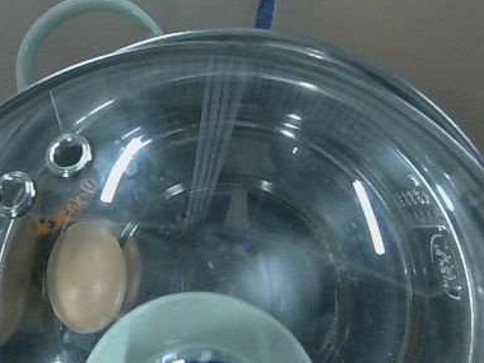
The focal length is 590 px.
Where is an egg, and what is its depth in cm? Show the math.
Pixel: (87, 278)
Edge pixels: (86, 222), (86, 333)
Apparent span = 333 - 222 = 111 px
True span ≈ 5.6 cm
Depth = focal length * true span / apparent span = 590 * 5.6 / 111 = 29.8 cm
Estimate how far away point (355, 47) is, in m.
0.36
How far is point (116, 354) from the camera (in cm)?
16.5
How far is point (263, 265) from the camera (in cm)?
30.8
